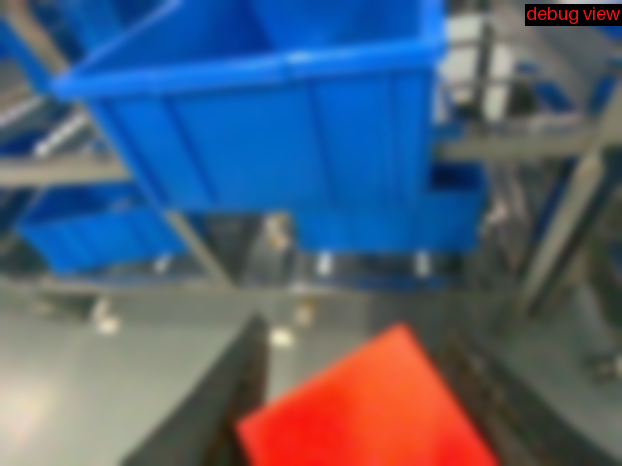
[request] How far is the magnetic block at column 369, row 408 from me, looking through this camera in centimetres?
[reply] 6.7
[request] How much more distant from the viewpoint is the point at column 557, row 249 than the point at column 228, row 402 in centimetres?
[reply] 61.4
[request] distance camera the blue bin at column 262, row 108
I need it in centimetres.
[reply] 33.9
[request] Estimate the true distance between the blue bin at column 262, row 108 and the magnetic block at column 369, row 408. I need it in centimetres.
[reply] 31.4
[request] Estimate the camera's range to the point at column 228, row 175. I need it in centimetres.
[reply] 41.0
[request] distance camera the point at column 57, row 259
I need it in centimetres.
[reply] 99.6
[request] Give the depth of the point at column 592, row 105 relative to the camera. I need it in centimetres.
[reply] 47.3
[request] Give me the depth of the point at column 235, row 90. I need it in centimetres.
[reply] 33.0
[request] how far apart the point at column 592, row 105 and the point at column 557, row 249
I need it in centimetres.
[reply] 28.7
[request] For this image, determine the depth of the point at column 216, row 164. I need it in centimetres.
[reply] 40.1
